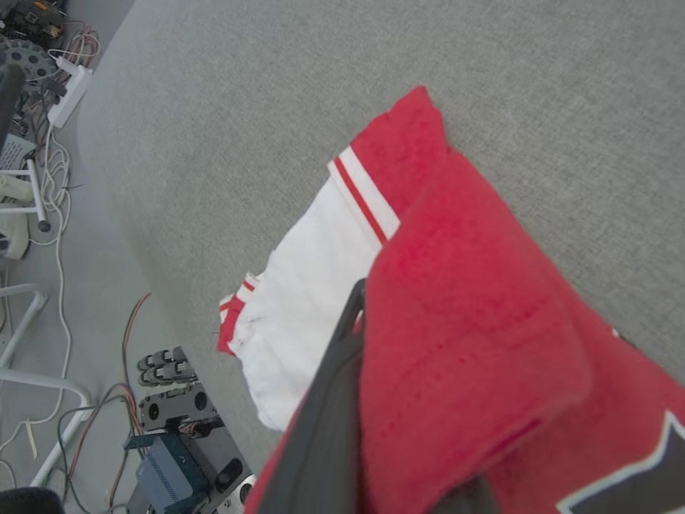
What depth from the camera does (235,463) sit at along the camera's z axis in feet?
1.699

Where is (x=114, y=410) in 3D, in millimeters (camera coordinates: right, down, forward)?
(-592, 400, 930)

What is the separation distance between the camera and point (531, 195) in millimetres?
160

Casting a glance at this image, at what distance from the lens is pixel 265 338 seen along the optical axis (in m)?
0.206

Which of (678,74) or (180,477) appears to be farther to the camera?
(180,477)

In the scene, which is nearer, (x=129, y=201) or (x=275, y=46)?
(x=275, y=46)

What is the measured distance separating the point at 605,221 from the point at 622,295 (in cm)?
3.2

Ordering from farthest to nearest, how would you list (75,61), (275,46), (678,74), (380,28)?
1. (75,61)
2. (275,46)
3. (380,28)
4. (678,74)

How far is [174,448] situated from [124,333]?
539 millimetres

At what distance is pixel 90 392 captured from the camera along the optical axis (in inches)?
39.19

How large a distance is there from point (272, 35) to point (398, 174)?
0.183 meters

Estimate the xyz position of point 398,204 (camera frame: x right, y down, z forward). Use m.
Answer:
(0.028, -0.026, 0.175)

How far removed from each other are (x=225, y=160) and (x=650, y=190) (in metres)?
0.267

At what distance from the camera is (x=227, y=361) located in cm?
25.8

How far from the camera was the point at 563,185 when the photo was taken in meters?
0.154

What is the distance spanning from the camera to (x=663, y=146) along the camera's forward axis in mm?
137

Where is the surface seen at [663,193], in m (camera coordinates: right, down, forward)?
(0.134, -0.027, 0.135)

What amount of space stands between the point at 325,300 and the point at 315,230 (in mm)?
39

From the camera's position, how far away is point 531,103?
0.549 ft

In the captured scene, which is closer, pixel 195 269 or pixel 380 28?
pixel 380 28

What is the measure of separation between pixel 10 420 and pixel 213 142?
1.450 meters

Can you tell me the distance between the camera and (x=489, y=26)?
0.186 metres

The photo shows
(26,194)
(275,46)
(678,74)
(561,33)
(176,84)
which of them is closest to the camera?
(678,74)
